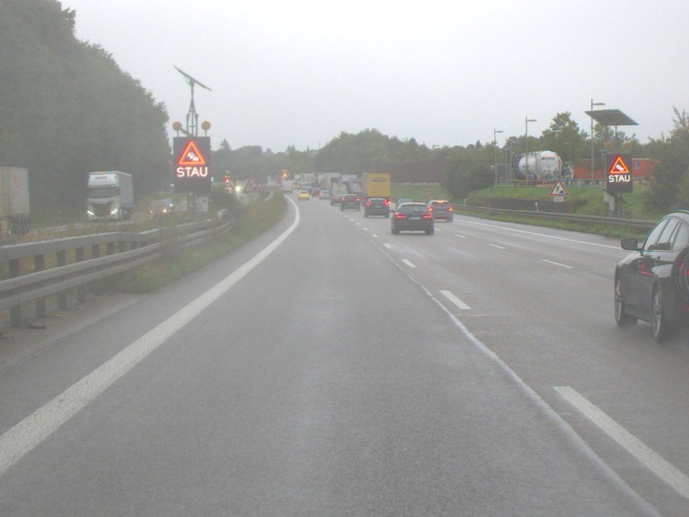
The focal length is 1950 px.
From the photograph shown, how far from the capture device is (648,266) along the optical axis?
61.8ft

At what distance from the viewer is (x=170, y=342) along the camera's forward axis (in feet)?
69.0

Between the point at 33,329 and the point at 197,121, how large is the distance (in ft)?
163

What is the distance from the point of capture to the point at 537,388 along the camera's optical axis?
1621 cm

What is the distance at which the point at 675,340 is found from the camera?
1886 centimetres

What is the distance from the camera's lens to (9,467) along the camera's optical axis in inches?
444

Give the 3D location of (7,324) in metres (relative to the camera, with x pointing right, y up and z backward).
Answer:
(-3.69, -0.71, -21.33)

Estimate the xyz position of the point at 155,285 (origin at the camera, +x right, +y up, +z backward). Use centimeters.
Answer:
(-312, -44, -3228)

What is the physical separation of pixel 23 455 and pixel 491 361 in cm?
785

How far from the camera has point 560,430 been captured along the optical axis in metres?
13.1

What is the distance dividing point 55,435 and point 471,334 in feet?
33.4

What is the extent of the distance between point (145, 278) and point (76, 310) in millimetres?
5704

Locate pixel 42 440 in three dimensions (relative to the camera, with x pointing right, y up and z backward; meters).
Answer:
(-1.93, -1.15, -12.48)

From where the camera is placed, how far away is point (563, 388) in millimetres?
16208

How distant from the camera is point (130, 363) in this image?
60.3 ft

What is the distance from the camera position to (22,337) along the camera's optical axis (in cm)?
2189

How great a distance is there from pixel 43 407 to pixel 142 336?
25.0 ft
